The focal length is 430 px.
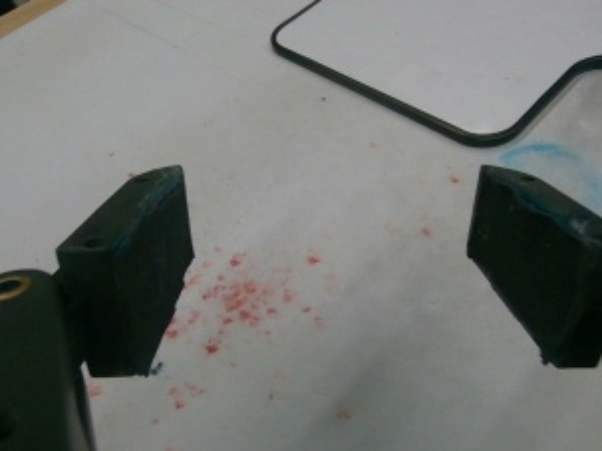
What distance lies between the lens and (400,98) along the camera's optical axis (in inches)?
8.27

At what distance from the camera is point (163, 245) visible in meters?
0.095

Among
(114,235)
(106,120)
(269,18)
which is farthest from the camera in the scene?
(269,18)

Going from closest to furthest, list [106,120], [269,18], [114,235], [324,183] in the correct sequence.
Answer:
[114,235] < [324,183] < [106,120] < [269,18]

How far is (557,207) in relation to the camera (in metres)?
0.085

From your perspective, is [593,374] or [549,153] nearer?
[593,374]

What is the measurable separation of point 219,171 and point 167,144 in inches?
1.61

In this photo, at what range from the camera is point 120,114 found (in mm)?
254

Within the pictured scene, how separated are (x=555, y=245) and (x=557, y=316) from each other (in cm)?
1.4

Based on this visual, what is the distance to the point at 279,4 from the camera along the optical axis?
0.290 m

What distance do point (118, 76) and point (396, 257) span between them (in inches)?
8.64

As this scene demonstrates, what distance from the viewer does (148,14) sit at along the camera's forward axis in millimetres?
319

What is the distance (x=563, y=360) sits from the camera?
0.269 feet

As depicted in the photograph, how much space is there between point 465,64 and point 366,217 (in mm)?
103

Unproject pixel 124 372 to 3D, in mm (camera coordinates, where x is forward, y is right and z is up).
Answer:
(81, -33, -28)

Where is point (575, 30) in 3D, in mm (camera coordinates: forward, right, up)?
(214, 139, 99)

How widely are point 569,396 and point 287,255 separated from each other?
0.107 metres

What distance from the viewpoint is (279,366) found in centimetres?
15.1

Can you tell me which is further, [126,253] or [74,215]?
[74,215]

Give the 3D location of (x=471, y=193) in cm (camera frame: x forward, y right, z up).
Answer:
(17.6, 7.0, 1.3)

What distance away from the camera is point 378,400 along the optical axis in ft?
0.454

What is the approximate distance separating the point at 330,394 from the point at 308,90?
15.7 centimetres

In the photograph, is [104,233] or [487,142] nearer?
[104,233]
